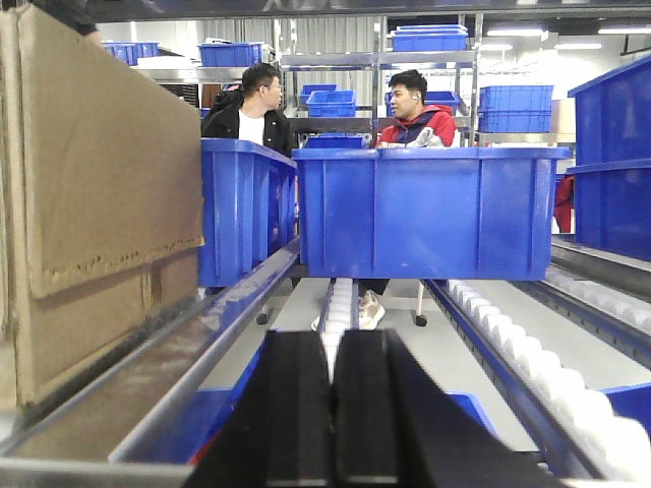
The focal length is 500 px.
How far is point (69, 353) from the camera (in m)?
0.311
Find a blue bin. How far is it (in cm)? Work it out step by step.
Location: (414, 212)
Edge pixels: (300, 213), (551, 213)
Apparent size = 551 - 300 = 251 px
True size: about 32.6 cm
Distance = focal length * true size / apparent size = 500 * 32.6 / 251 = 64.9 cm
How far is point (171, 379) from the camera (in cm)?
28.1
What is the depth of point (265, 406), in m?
0.090
